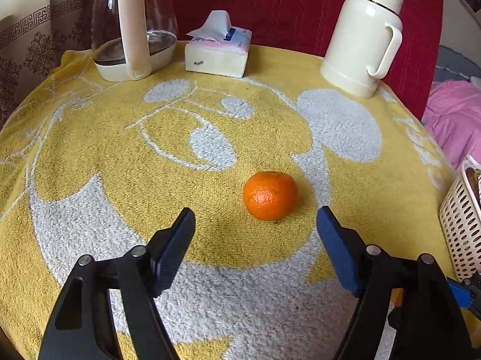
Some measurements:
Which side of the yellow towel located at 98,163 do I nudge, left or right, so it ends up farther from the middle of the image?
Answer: Right
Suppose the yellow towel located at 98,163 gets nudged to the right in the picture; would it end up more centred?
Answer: Yes
